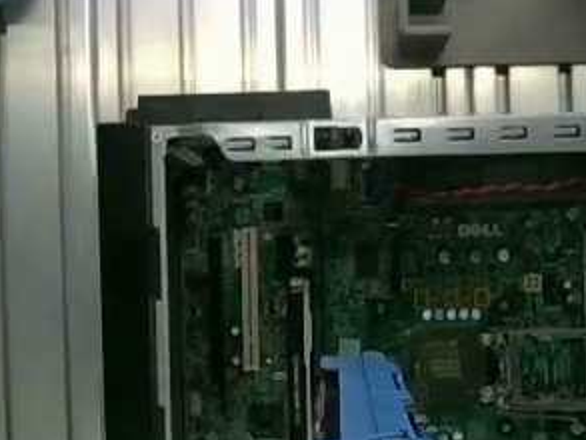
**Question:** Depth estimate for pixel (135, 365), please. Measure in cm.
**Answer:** 33.1 centimeters.

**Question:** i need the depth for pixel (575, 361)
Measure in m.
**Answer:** 0.475 meters.

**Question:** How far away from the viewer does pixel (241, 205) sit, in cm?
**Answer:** 48.8 centimeters.

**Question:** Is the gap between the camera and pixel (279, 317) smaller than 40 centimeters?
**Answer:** Nope.

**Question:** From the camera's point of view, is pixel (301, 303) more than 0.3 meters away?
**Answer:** Yep.

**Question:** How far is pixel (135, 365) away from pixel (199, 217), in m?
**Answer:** 0.170 meters.

